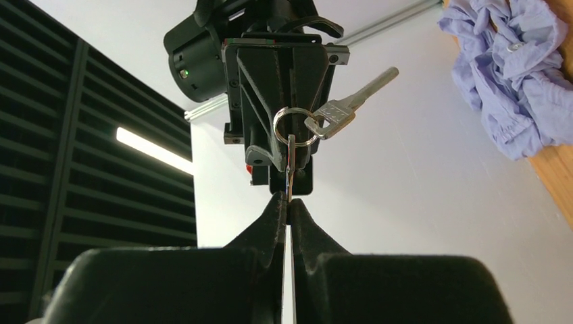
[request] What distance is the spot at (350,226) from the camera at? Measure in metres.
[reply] I'd say 0.765m.
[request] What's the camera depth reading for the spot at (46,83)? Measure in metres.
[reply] The camera is 2.223m from the spot at (46,83).
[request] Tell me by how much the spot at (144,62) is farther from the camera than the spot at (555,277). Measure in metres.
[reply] About 0.368m further away.
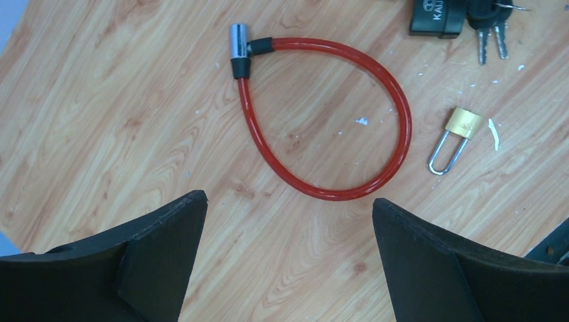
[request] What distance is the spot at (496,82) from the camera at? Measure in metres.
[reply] I'd say 0.300m.
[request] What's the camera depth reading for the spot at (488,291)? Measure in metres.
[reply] The camera is 0.062m from the spot at (488,291).
